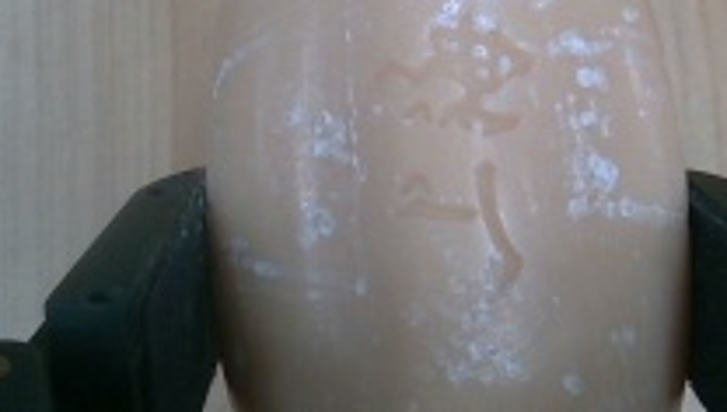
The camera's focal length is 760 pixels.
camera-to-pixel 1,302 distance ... 5.9 inches
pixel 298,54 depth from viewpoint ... 3.1 inches
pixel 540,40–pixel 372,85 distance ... 0.7 inches
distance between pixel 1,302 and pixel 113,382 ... 3.7 inches
